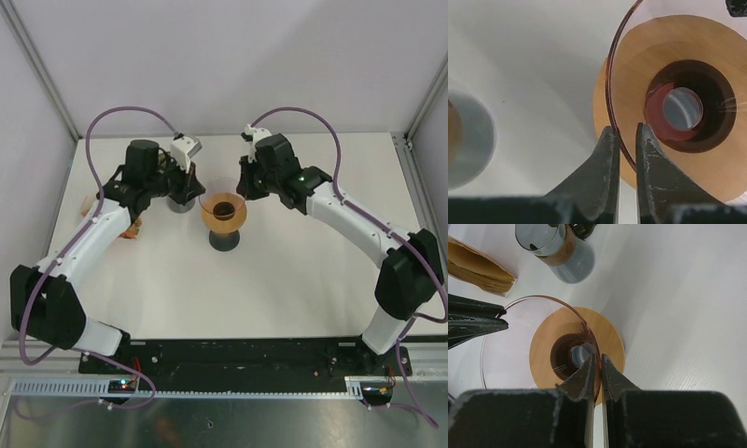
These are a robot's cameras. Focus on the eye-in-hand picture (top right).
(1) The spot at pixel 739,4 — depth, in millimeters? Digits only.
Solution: 164
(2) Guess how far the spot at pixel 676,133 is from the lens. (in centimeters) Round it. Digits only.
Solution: 23
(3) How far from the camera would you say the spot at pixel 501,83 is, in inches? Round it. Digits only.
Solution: 14
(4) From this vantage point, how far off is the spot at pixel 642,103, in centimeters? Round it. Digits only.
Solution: 22
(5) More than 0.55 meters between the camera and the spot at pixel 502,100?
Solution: no
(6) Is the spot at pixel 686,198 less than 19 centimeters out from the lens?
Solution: yes
